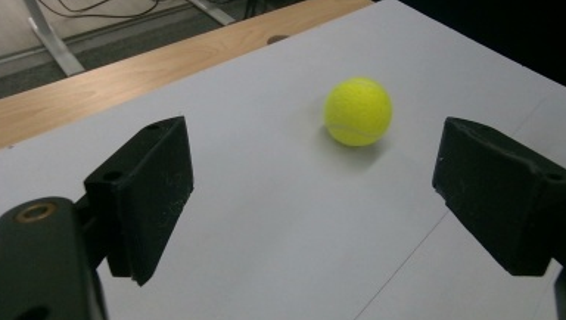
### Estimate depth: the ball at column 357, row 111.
28.4 centimeters, roughly.

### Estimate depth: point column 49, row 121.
34.2 centimeters, roughly.

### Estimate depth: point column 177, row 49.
44.6 centimeters, roughly.

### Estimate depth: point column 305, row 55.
42.9 centimeters, roughly.

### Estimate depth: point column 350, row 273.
24.2 centimeters, roughly.

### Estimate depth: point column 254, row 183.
28.9 centimeters, roughly.

